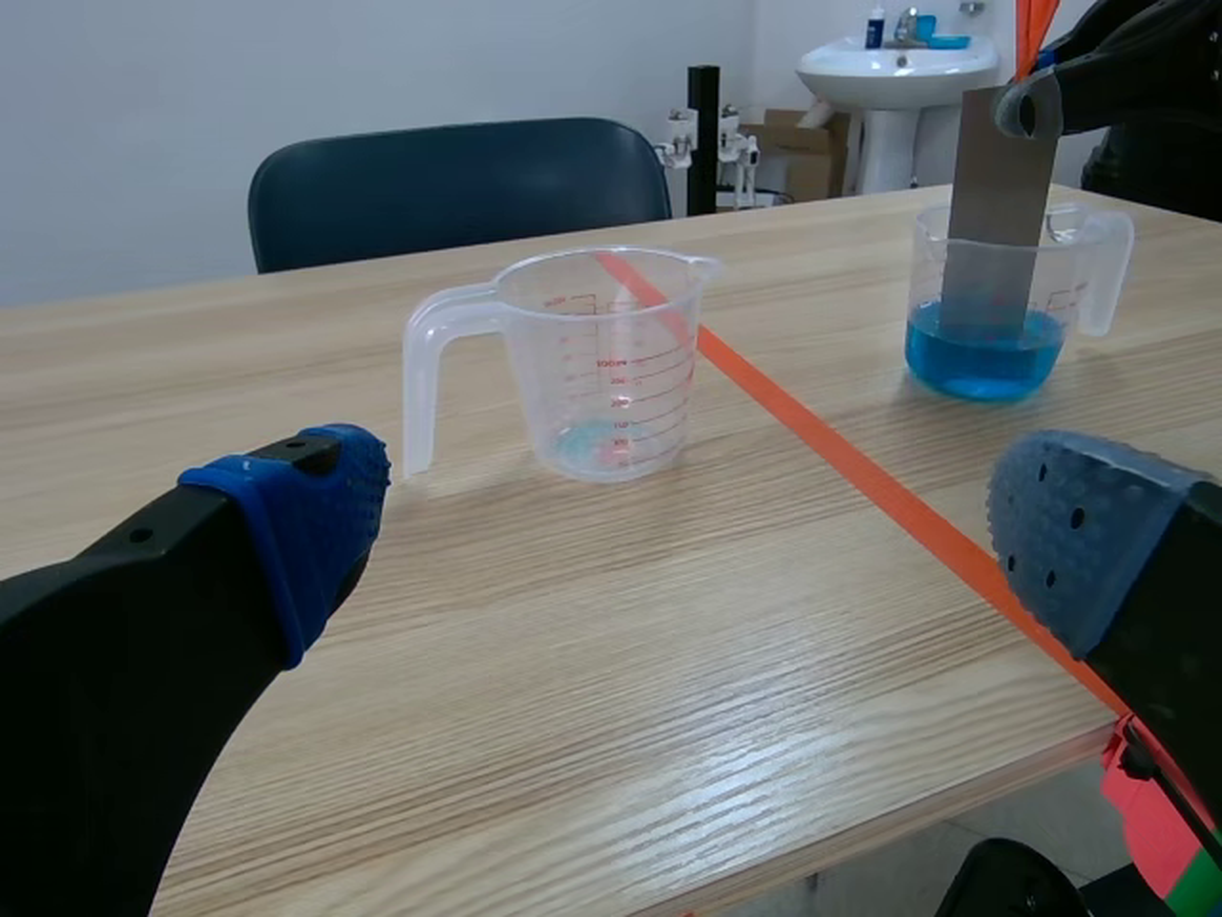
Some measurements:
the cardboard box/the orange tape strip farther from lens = the cardboard box
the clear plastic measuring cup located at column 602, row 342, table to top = 0.085 m
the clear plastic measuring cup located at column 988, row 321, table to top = 0.085 m
